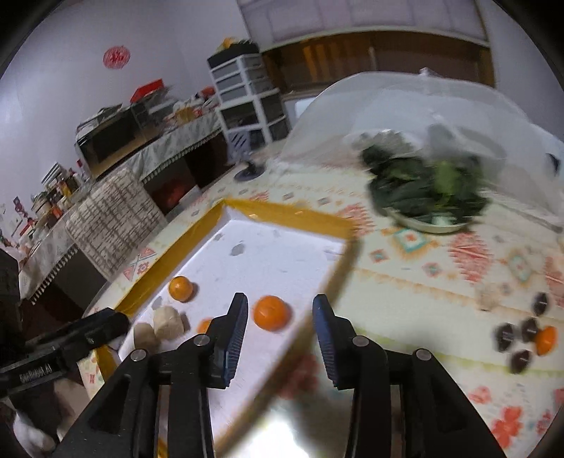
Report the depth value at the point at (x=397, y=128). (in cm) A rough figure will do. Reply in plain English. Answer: The distance from the camera to the point at (x=397, y=128) is 39 cm.
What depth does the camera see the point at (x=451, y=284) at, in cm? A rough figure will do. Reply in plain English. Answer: The camera sees the point at (x=451, y=284) at a depth of 18 cm.
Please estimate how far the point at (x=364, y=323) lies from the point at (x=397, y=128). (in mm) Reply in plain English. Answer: The vector from the point at (x=364, y=323) to the point at (x=397, y=128) has a length of 433 mm.
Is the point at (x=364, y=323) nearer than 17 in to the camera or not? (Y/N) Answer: Y
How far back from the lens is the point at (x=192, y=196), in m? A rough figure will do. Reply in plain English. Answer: The estimated depth of the point at (x=192, y=196) from the camera is 1.45 m.
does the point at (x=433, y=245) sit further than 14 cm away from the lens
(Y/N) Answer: Y
